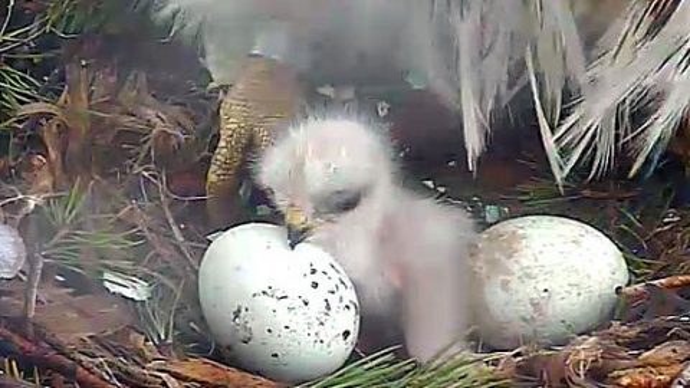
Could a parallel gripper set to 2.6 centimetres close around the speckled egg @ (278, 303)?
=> no
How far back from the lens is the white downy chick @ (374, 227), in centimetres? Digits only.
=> 86.4
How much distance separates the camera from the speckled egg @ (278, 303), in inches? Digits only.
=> 31.8
